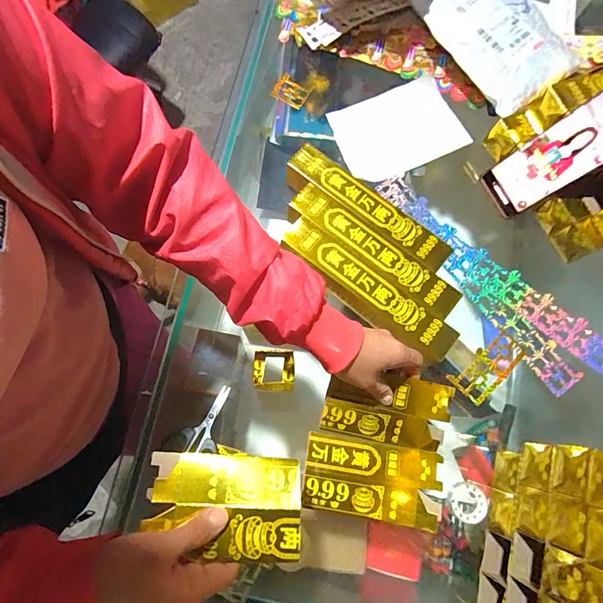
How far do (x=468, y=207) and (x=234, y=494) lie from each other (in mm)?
706

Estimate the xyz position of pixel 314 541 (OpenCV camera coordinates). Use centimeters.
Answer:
(1.5, 33.1, 47.5)

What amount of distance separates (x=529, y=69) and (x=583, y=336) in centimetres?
37.6

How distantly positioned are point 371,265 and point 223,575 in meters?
0.344

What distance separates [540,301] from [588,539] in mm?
278

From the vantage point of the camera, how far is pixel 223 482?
0.994 feet

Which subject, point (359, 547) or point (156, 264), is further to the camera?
point (156, 264)

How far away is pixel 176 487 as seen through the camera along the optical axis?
0.294m

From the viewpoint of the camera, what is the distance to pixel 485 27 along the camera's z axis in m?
0.549

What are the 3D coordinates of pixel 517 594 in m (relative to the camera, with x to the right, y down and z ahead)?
(0.201, 0.278, 0.342)

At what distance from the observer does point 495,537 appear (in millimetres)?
396

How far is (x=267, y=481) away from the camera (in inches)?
12.08

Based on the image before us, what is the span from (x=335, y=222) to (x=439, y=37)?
354 millimetres

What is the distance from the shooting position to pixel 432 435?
0.416 m

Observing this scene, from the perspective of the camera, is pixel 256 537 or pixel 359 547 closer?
pixel 256 537

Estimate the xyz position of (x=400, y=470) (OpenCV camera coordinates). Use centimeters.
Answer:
(10.9, 19.3, 40.6)

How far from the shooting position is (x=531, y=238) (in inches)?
30.03

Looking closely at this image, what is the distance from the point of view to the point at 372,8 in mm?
572

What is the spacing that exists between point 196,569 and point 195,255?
10.01 inches

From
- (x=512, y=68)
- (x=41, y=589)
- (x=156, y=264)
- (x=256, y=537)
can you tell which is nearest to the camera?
(x=41, y=589)

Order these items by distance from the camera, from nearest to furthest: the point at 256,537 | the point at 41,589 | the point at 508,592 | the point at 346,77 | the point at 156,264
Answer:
the point at 41,589
the point at 256,537
the point at 508,592
the point at 346,77
the point at 156,264

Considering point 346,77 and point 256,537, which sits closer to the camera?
point 256,537

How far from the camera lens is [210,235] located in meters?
0.302
